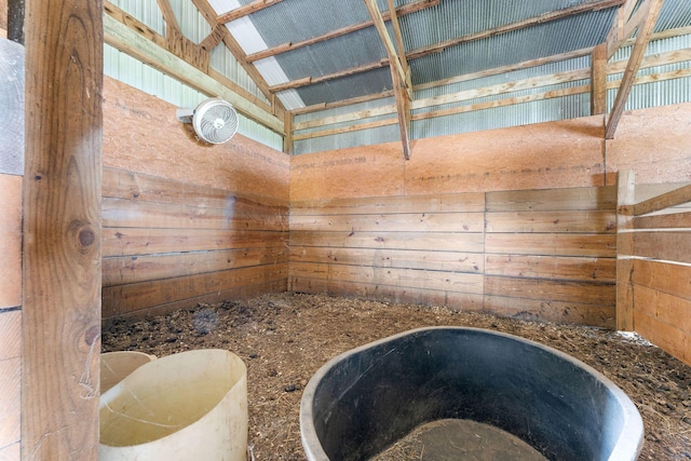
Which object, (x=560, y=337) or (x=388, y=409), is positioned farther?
(x=560, y=337)

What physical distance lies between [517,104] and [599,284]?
1.65 meters

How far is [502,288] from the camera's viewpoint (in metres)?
2.31

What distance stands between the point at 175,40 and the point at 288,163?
4.81 ft

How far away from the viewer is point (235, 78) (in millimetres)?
2775

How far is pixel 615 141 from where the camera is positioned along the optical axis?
203cm

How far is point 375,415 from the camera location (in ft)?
3.71

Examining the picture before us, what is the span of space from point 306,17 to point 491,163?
82.0 inches

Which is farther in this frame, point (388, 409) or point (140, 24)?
point (140, 24)

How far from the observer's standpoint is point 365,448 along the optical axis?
108cm

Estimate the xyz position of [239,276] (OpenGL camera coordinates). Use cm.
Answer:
(-103, -45, -264)

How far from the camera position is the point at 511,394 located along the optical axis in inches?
49.5

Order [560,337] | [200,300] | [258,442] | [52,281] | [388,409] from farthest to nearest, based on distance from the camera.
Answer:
1. [200,300]
2. [560,337]
3. [388,409]
4. [258,442]
5. [52,281]

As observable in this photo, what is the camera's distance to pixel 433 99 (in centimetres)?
279

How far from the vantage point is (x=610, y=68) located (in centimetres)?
221

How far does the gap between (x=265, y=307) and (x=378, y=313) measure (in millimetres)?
1021

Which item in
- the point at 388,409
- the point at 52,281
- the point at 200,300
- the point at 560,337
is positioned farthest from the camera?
the point at 200,300

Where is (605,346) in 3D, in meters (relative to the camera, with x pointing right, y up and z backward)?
(1.64, -0.73, -1.72)

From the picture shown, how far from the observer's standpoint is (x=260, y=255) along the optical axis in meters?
2.89

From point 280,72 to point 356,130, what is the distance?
103 cm

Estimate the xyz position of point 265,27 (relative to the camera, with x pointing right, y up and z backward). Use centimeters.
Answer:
(-75, 190, -255)

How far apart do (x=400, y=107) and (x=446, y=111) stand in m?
0.69

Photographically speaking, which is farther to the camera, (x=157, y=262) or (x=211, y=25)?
(x=211, y=25)
